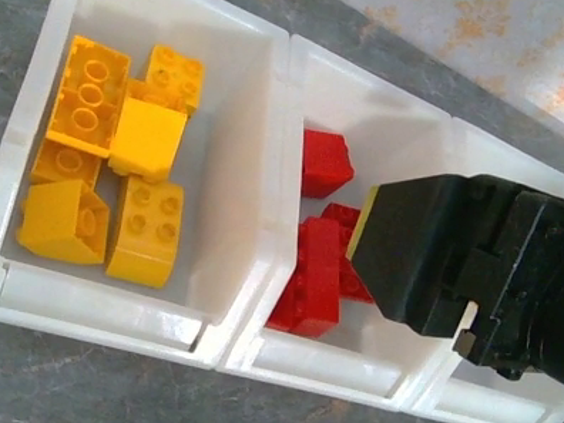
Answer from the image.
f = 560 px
Operator: From the camera's view, to catch the red lego at (326, 164) before it topples sideways into the yellow-orange lego at (96, 74), put the support on its left or right side? Return JSON.
Robot: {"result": "left"}
Operator: To stop the red lego at (326, 164) from being pushed sideways into the yellow-orange lego at (96, 74), which side of the red lego at (326, 164) should a stopper go on, left or right, as the camera sees it? Return JSON.
Robot: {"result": "left"}
Operator: If you read the image row by row starting at the top edge, which of the yellow lego at (143, 252) or the red lego at (326, 164) comes up first? Return JSON.
Robot: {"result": "the red lego"}
